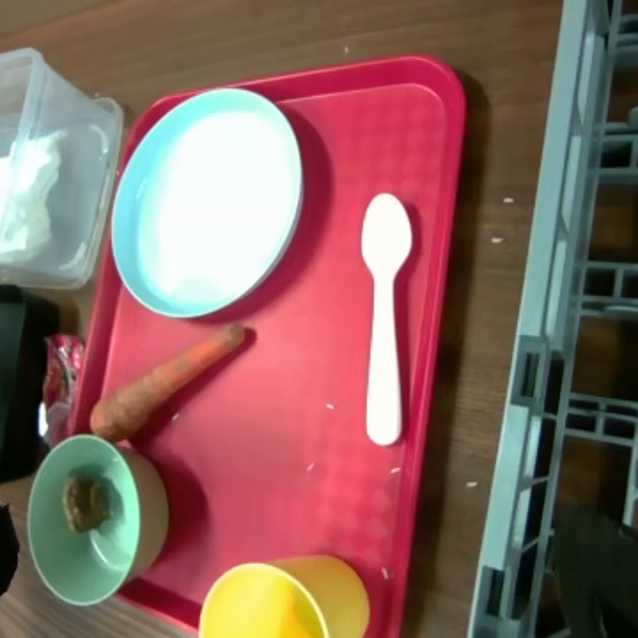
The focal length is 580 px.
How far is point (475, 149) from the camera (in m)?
0.363
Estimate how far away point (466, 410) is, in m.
0.337
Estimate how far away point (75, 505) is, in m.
0.438
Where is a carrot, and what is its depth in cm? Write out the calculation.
Pixel: (121, 413)
Edge pixels: (94, 431), (243, 338)
Size in pixels = sqrt((243 - 94)^2 + (431 - 338)^2) = 176 px
Actual size: about 13.8 cm
Depth = focal length * actual size / size in pixels = 580 * 13.8 / 176 = 45.5 cm
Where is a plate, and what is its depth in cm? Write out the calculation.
Pixel: (208, 195)
Edge pixels: (206, 93), (206, 312)
Size in pixels = 312 - 93 = 219 px
Actual size: about 18.0 cm
Depth = focal length * actual size / size in pixels = 580 * 18.0 / 219 = 47.7 cm
